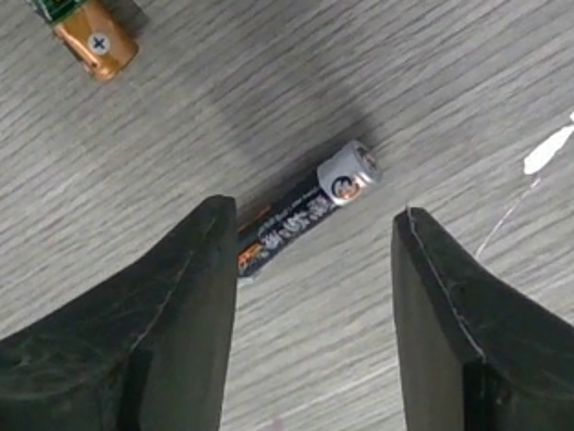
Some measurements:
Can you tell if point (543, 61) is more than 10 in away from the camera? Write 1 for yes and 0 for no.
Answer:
0
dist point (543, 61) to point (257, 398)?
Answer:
about 4 in
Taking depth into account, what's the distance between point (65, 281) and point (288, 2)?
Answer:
about 3 in
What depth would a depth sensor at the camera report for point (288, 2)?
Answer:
about 6 in
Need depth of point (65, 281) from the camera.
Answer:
about 7 in
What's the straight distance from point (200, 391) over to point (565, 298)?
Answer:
about 4 in
